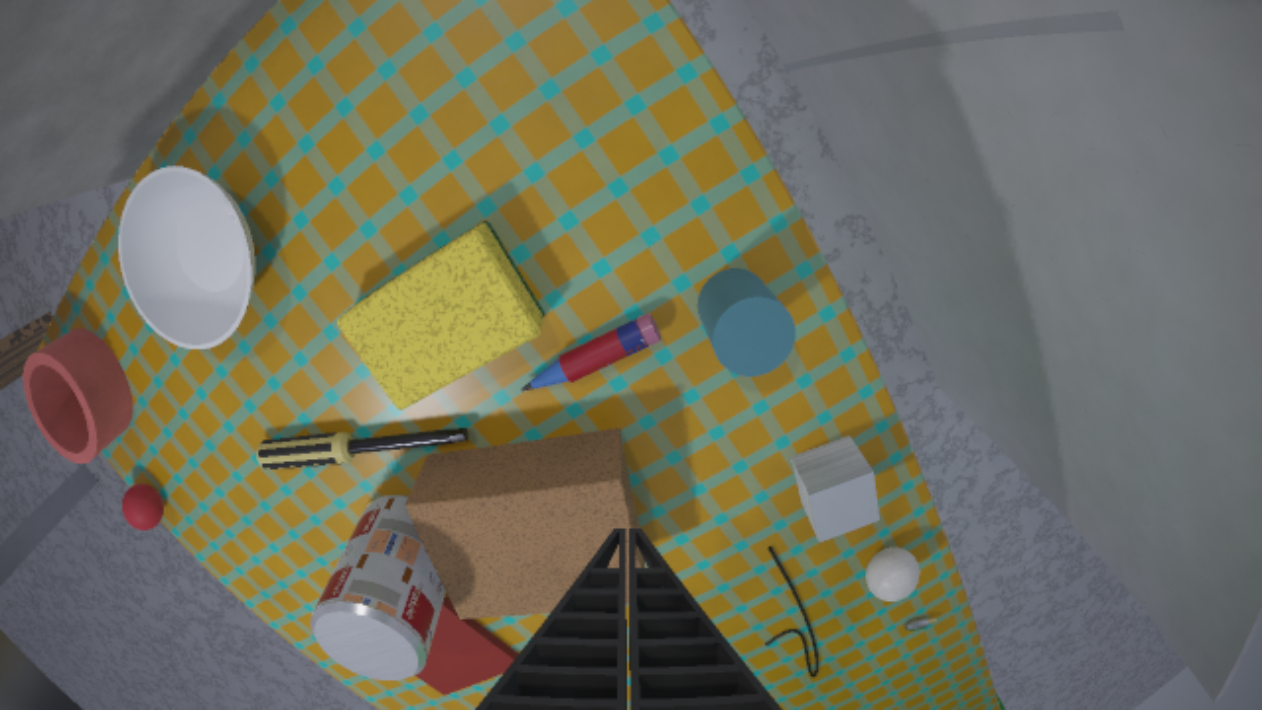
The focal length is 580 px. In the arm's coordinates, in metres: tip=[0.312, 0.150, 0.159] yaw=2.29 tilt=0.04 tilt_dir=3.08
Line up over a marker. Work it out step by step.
Marker: pixel (600, 352)
Where the gripper would land: (616, 299)
Offset right in the picture ≈ -0.010 m
Offset up in the picture ≈ -0.025 m
Picture right, in the arm's axes = (cos(yaw), sin(yaw)) = (cos(2.29), sin(2.29)) = (-0.659, 0.752)
Picture up, in the arm's axes = (-sin(yaw), cos(yaw)) = (-0.752, -0.659)
Move = offset right × picture right + offset up × picture up = -0.010 × (-0.659, 0.752) + (-0.025) × (-0.752, -0.659) = (0.025, 0.009) m
New position = tip + move = (0.312, 0.150) + (0.025, 0.009) = (0.337, 0.159) m
Distance to move = √(0.025² + 0.009²) = 0.027 m
Lined up already (within 0.02 m)? 0.027 ≥ 0.02, so no
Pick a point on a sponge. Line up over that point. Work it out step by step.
Sponge: pixel (444, 318)
Where the gripper would land: (616, 299)
Offset right in the picture ≈ -0.091 m
Offset up in the picture ≈ 0.001 m
Picture right, in the arm's axes = (cos(yaw), sin(yaw)) = (cos(2.29), sin(2.29)) = (-0.659, 0.752)
Picture up, in the arm's axes = (-sin(yaw), cos(yaw)) = (-0.752, -0.659)
Move = offset right × picture right + offset up × picture up = -0.091 × (-0.659, 0.752) + 0.001 × (-0.752, -0.659) = (0.059, -0.069) m
New position = tip + move = (0.312, 0.150) + (0.059, -0.069) = (0.371, 0.081) m
Distance to move = √(0.059² + (-0.069)²) = 0.091 m
Lined up already (within 0.02 m)? 0.091 ≥ 0.02, so no
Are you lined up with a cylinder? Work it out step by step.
Cylinder: pixel (746, 322)
Where the gripper would land: (616, 299)
Offset right in the picture ≈ 0.061 m
Offset up in the picture ≈ 0.005 m (measured parallel to the ground, though from here the point appears below the landing spot)
Picture right, in the arm's axes = (cos(yaw), sin(yaw)) = (cos(2.29), sin(2.29)) = (-0.659, 0.752)
Picture up, in the arm's axes = (-sin(yaw), cos(yaw)) = (-0.752, -0.659)
Move = offset right × picture right + offset up × picture up = 0.061 × (-0.659, 0.752) + 0.005 × (-0.752, -0.659) = (-0.044, 0.043) m
New position = tip + move = (0.312, 0.150) + (-0.044, 0.043) = (0.268, 0.193) m
Distance to move = √((-0.044)² + 0.043²) = 0.062 m
Lined up (within 0.02 m)? 0.062 ≥ 0.02, so no
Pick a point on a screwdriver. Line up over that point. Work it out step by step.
Screwdriver: pixel (344, 446)
Where the gripper would land: (616, 299)
Offset right in the picture ≈ -0.176 m
Offset up in the picture ≈ -0.088 m
Picture right, in the arm's axes = (cos(yaw), sin(yaw)) = (cos(2.29), sin(2.29)) = (-0.659, 0.752)
Picture up, in the arm's axes = (-sin(yaw), cos(yaw)) = (-0.752, -0.659)
Move = offset right × picture right + offset up × picture up = -0.176 × (-0.659, 0.752) + (-0.088) × (-0.752, -0.659) = (0.182, -0.074) m
New position = tip + move = (0.312, 0.150) + (0.182, -0.074) = (0.494, 0.076) m
Distance to move = √(0.182² + (-0.074)²) = 0.196 m
Lined up already (within 0.02 m)? 0.196 ≥ 0.02, so no
